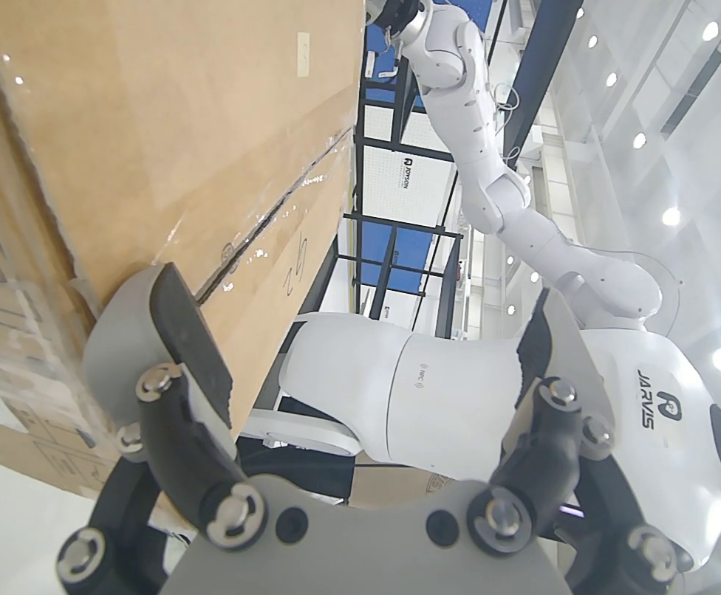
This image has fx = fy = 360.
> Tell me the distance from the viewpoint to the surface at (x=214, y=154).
About 12.4 cm
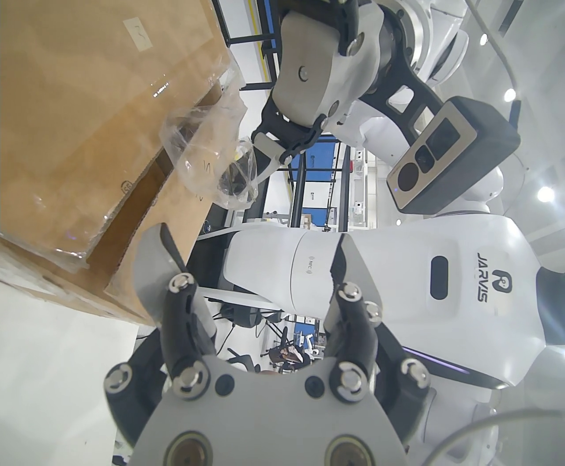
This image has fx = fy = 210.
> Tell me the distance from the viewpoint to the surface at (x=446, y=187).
About 11.8 cm
